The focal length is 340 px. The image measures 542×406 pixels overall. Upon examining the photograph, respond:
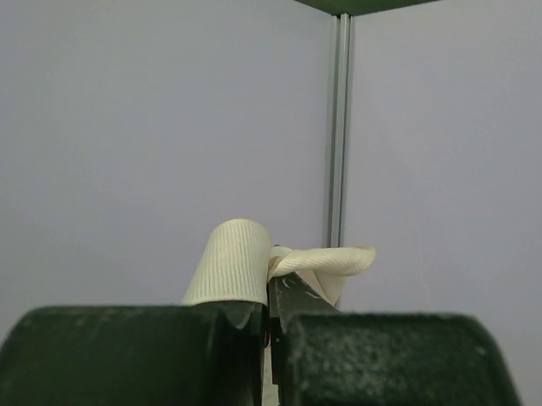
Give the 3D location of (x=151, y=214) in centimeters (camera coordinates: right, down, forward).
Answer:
(-14.2, 1.4, 40.1)

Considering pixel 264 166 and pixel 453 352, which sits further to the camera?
pixel 264 166

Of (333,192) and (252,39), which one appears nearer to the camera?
(252,39)

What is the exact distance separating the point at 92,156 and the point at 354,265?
329 mm

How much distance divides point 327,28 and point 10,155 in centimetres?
50.9

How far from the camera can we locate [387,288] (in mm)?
630

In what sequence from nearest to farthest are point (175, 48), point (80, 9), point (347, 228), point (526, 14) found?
point (80, 9)
point (175, 48)
point (526, 14)
point (347, 228)

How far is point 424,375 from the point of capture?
1.17 inches

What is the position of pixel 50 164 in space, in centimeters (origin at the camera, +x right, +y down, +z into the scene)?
(-21.3, -3.7, 32.4)

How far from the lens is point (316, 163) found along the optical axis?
2.034 feet

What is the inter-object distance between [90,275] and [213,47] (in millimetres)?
315

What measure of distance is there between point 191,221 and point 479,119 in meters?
0.437

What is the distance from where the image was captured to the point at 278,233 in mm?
568

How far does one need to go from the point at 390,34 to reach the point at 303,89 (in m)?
0.165

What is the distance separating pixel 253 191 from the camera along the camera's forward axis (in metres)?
0.518

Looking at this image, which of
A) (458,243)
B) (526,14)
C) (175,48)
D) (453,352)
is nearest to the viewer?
(453,352)

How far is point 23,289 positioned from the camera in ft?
1.051

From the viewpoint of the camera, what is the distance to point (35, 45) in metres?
0.308

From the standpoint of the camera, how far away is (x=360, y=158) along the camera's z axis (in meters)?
0.616

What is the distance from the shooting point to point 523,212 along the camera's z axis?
0.471 meters

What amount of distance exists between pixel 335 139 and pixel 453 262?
0.952 ft

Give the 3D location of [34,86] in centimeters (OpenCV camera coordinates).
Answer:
(-21.9, -10.7, 30.9)
